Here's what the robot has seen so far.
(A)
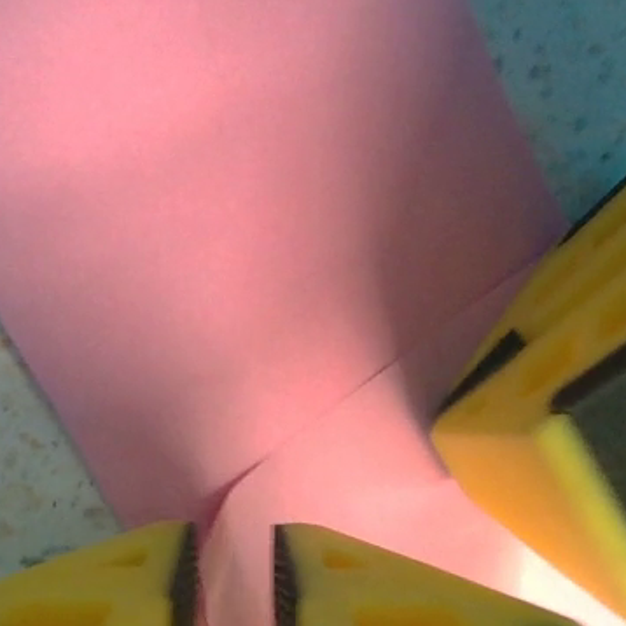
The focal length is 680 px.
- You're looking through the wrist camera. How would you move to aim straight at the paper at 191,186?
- Depth aside, aligning with the paper at 191,186 needs a move of 0.7 centimeters left and 4.2 centimeters up.
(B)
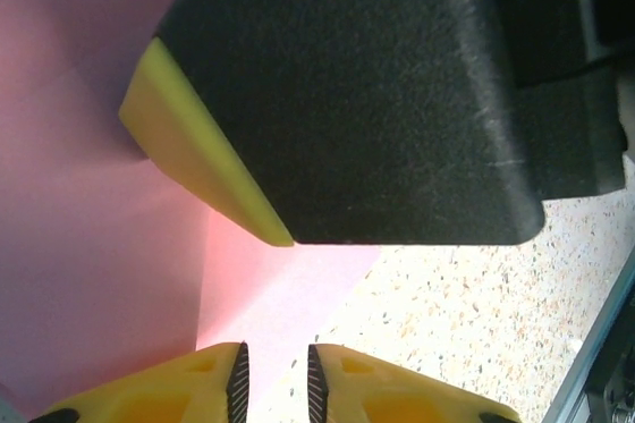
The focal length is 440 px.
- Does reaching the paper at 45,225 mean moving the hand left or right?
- With respect to the fingers, the paper at 45,225 is located on the left.
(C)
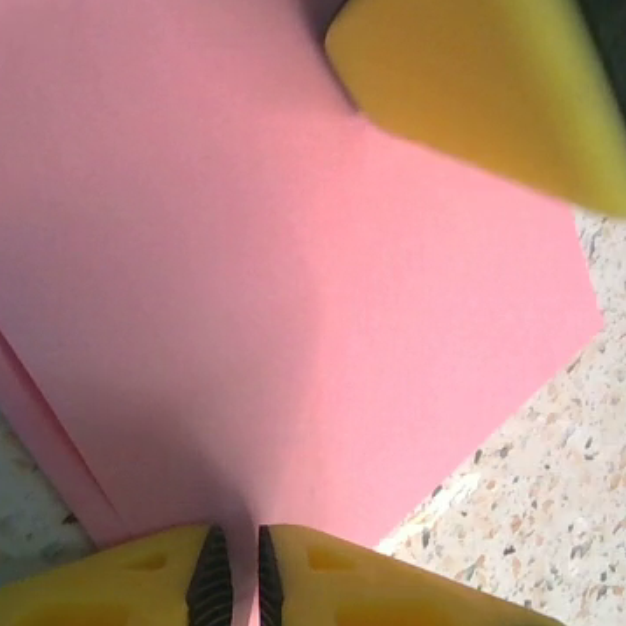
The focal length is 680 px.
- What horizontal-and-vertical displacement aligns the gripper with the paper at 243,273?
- For the TCP to aim directly at the paper at 243,273, the required in-plane correction is 0.1 centimeters right and 3.7 centimeters up.
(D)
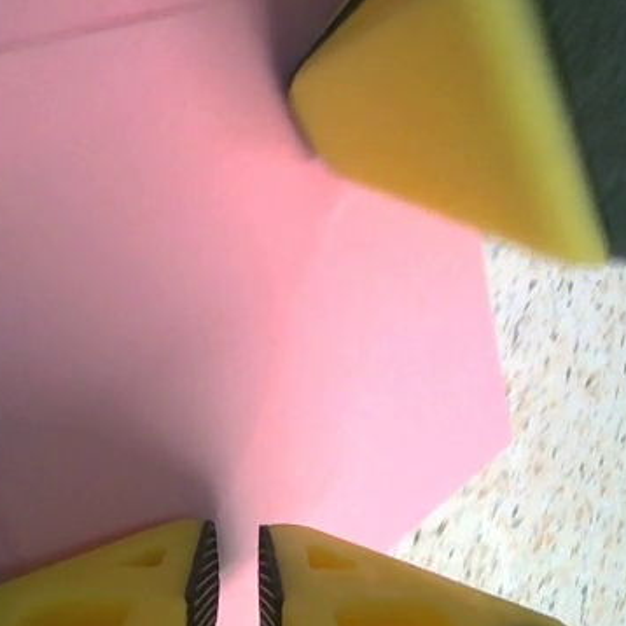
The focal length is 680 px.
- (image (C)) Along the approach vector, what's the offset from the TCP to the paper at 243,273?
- The remaining forward travel before the fingers are even with the paper at 243,273 is 1.3 centimeters.
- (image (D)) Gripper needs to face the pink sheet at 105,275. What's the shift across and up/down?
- The in-plane displacement between the gripper axis and the pink sheet at 105,275 amounts to 1.6 centimeters left and 3.9 centimeters up.
